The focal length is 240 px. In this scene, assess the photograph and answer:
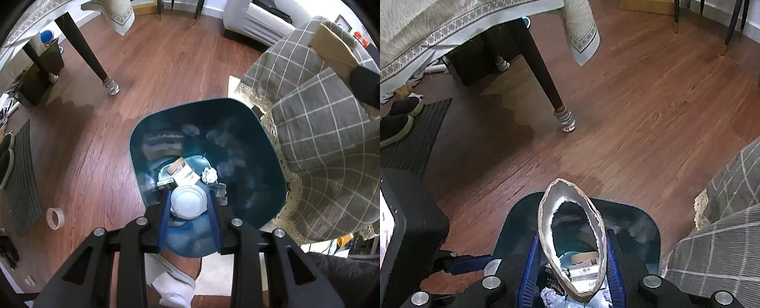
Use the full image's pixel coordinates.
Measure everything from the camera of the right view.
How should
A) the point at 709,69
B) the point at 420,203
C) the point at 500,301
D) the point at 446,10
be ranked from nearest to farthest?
the point at 500,301 → the point at 420,203 → the point at 446,10 → the point at 709,69

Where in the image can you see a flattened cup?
(572, 243)

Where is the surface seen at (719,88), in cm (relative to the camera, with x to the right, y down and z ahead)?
(61.8, -28.3, 84.9)

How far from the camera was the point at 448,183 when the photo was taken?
748 millimetres

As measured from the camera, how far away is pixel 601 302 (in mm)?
458

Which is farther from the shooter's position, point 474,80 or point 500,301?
point 474,80

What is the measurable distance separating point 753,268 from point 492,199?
0.686 metres

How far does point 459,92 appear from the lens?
3.477 feet

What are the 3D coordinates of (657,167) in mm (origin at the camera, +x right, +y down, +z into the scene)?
(256, 38, 677)

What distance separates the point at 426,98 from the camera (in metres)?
1.099

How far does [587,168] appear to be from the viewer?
0.708m

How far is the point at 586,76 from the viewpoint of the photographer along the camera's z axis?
970mm

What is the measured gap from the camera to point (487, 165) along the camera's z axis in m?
0.766

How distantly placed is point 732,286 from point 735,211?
0.143 meters

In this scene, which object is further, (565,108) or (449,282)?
(565,108)

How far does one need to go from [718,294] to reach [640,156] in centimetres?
66.8

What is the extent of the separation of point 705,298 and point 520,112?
2.904 ft

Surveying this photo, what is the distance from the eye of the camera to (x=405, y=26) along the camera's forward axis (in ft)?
0.892
